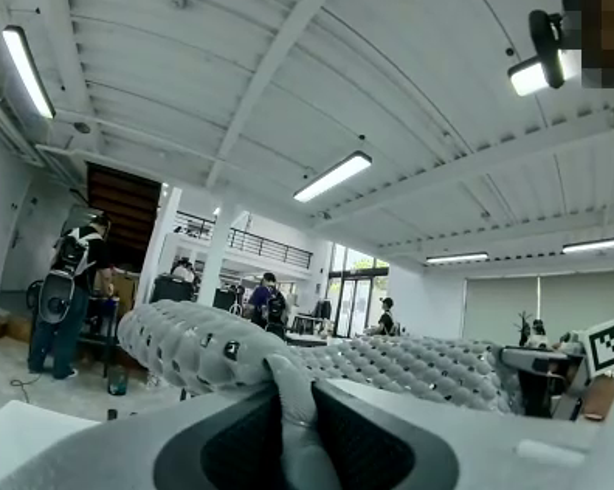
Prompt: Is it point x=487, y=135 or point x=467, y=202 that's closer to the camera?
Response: point x=487, y=135

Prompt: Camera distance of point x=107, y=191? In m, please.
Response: 3.17m

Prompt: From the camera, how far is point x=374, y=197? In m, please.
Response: 3.04m

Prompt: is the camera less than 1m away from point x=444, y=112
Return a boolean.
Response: false

